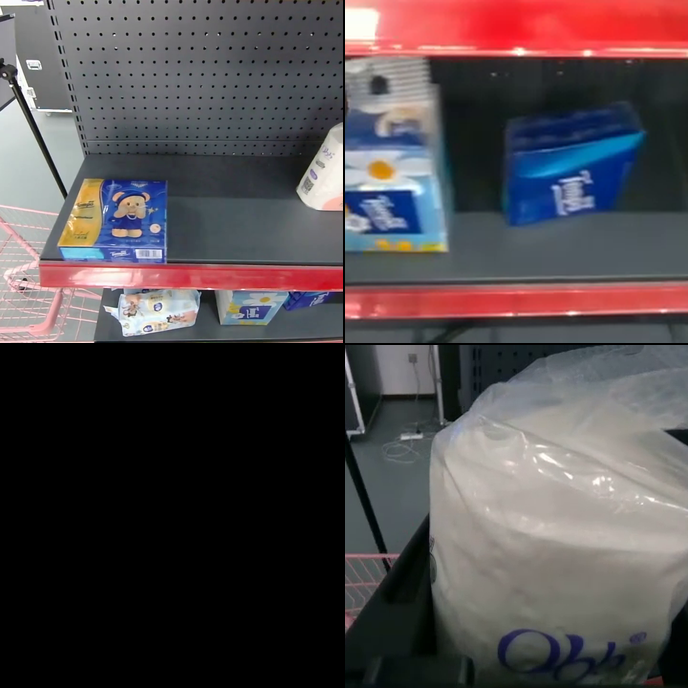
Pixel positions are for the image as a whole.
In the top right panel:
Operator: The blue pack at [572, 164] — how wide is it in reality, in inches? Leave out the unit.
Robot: 5.8
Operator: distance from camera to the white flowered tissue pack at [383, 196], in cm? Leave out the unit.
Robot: 50.5
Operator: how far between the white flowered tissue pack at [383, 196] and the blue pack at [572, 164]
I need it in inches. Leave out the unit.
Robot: 8.1
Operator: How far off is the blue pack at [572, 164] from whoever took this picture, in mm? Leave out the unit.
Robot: 542
